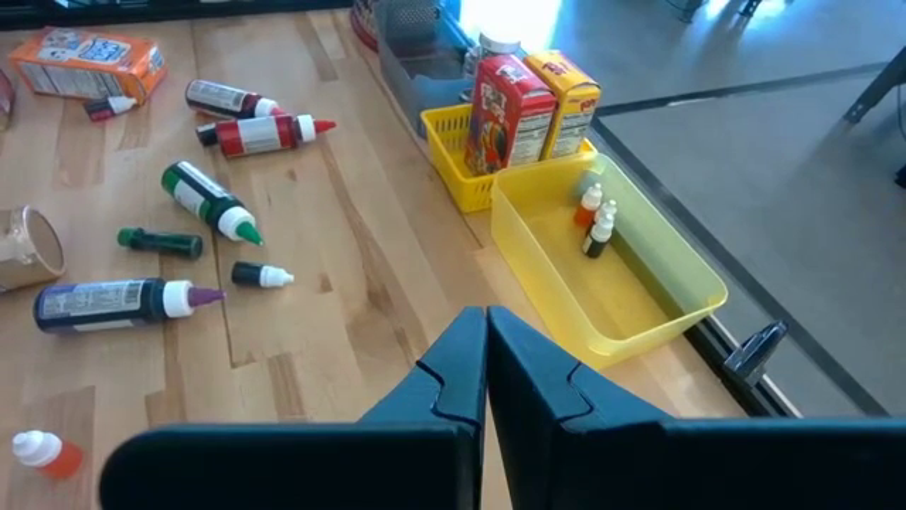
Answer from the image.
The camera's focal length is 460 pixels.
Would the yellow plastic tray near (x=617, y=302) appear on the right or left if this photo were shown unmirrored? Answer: right
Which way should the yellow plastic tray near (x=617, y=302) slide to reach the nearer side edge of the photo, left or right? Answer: right
